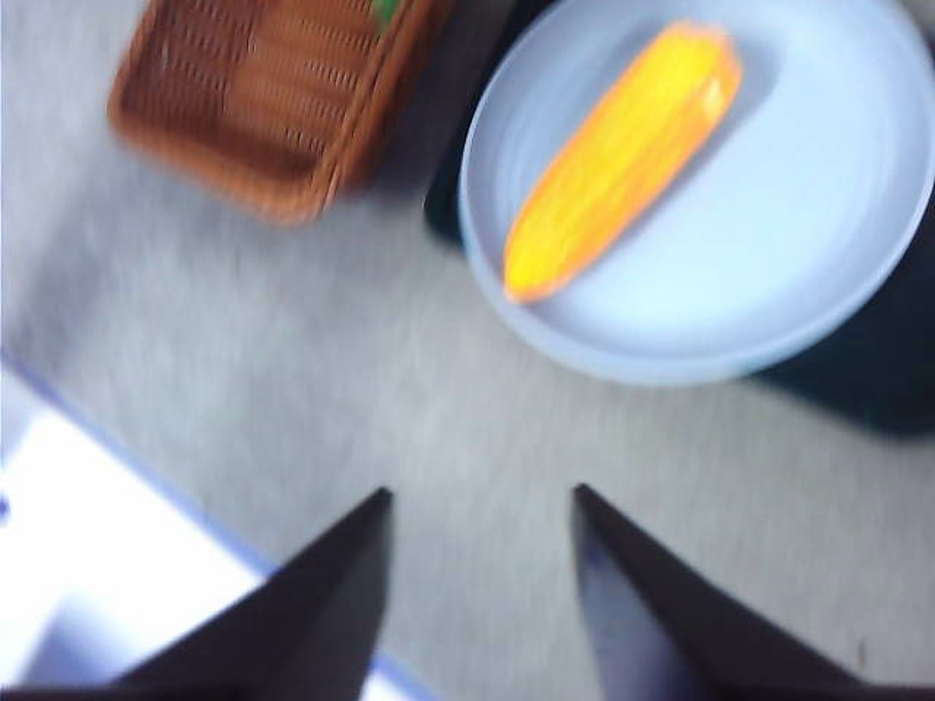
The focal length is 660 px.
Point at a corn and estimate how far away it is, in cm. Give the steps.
Location: (621, 154)
Endpoints: (576, 133), (657, 198)
Span in the image = √((657 - 576)² + (198 - 133)²) = 104 px
Actual span ≈ 4.6 cm
Distance from the camera = focal length · actual span / span in the image = 660 · 4.6 / 104 = 29.2 cm
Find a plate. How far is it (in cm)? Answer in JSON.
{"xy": [818, 219], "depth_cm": 28.0}
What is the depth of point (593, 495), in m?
0.114
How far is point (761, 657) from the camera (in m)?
0.069
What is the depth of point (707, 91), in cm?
26.9
